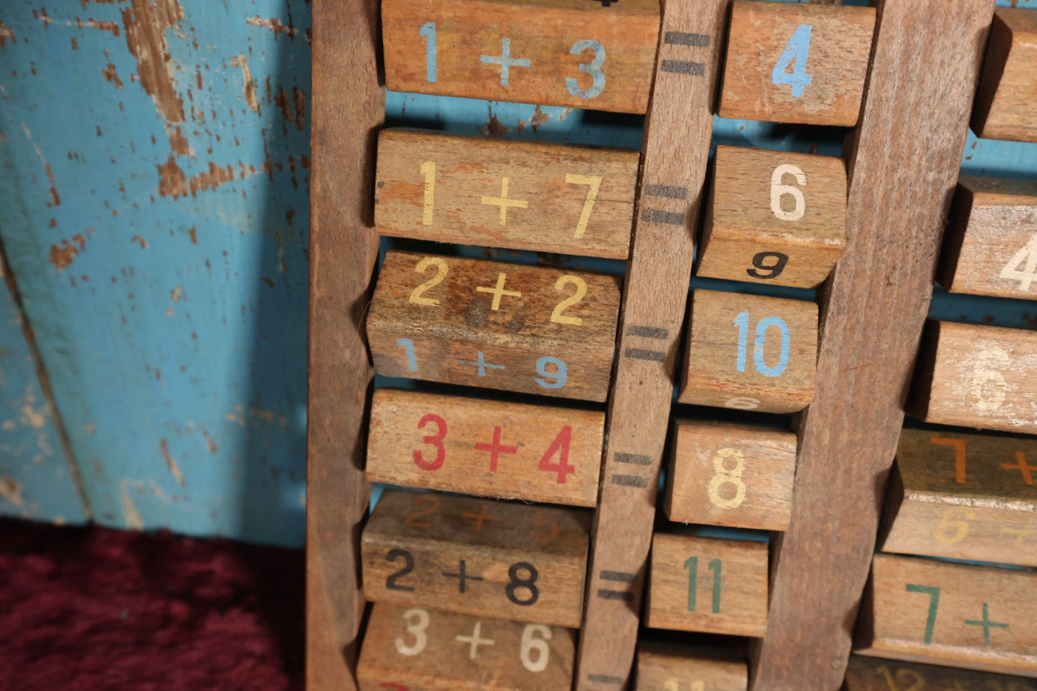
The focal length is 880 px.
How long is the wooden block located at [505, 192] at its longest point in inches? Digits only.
3.7
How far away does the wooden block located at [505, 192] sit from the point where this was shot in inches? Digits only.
12.6
